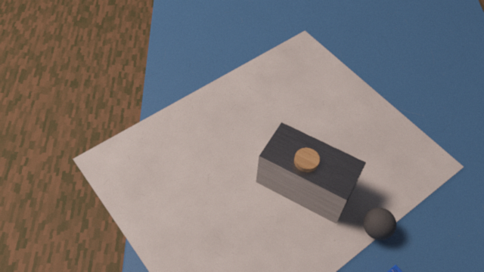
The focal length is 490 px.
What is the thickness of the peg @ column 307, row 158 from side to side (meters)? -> 0.029
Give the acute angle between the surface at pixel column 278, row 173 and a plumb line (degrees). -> 0
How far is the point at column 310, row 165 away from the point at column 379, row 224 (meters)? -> 0.103
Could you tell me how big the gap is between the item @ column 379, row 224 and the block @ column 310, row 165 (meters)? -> 0.026
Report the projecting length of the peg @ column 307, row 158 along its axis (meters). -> 0.007
